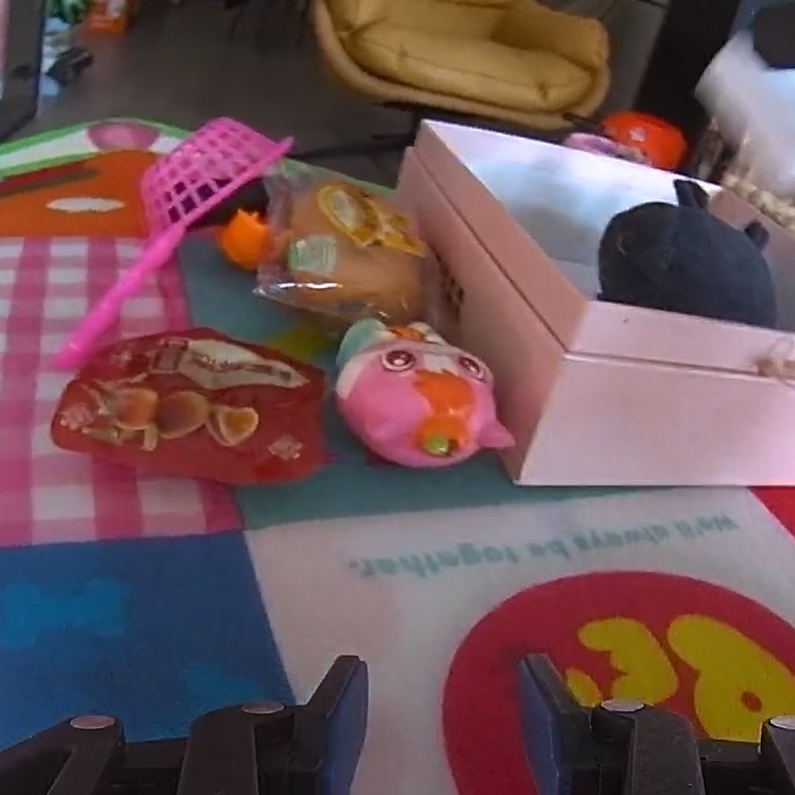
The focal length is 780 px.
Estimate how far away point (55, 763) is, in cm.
8.1
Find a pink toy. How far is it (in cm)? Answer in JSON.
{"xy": [417, 407], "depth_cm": 22.0}
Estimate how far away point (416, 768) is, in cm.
16.6
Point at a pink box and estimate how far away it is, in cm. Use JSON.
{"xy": [685, 381], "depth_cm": 24.4}
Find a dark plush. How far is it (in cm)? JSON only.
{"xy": [685, 257], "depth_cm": 32.4}
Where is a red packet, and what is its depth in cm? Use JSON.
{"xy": [189, 412], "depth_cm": 21.7}
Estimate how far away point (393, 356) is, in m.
0.23
